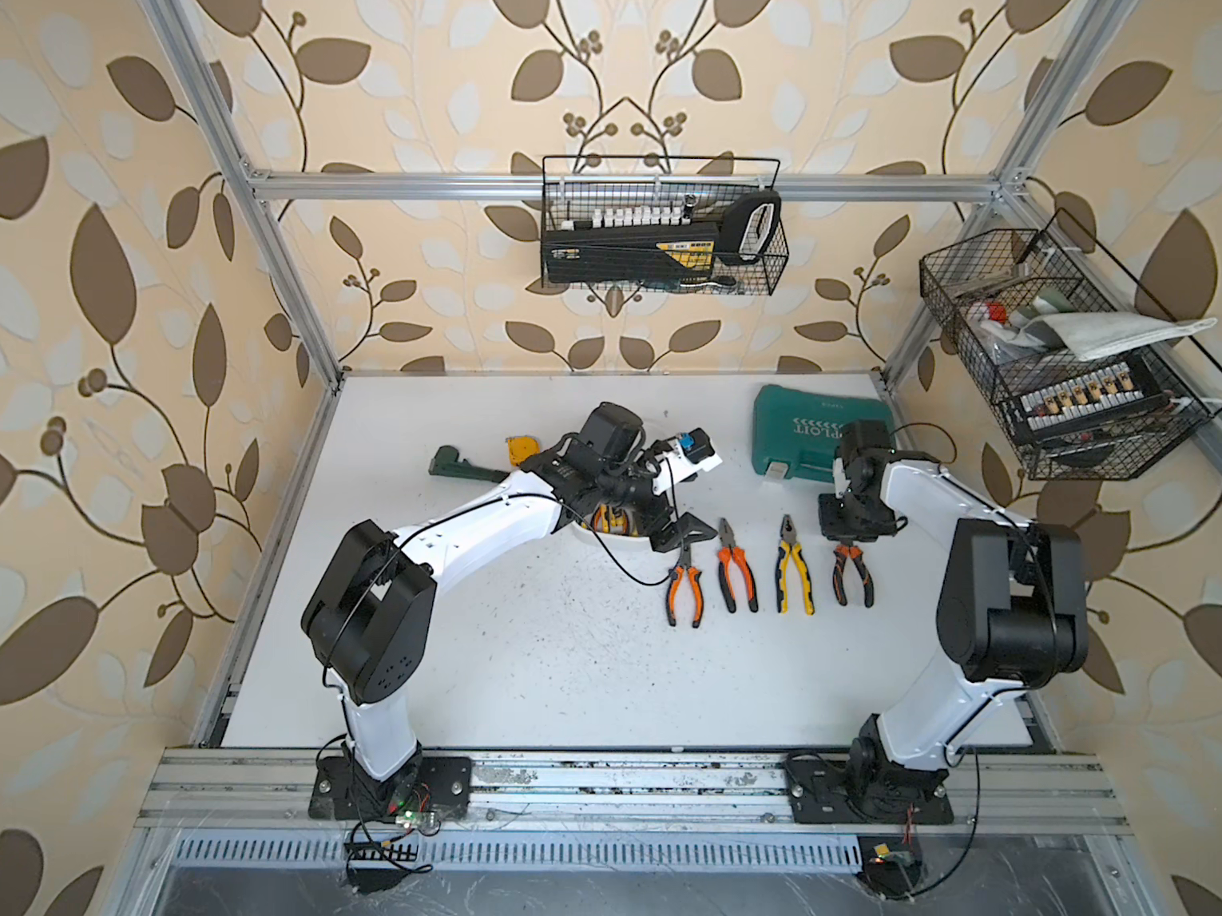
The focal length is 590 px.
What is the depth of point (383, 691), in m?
0.483
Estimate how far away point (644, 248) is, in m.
0.835
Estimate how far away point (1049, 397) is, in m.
0.714
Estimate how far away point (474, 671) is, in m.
0.857
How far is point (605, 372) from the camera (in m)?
1.265
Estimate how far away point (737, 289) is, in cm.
91.4
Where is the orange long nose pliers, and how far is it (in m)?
(676, 572), 0.935 m
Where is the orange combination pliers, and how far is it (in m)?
(728, 550), 0.961 m
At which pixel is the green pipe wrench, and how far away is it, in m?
(446, 461), 1.070 m
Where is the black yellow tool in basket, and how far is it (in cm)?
(701, 239), 82.8 cm
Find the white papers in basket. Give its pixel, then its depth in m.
(1089, 335), 0.648 m
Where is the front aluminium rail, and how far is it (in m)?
(204, 793), 0.764 m
